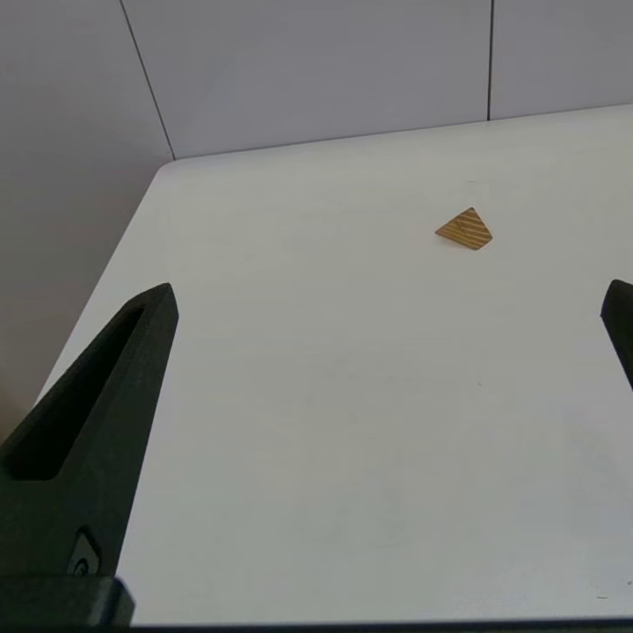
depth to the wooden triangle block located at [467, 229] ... 0.521 meters.
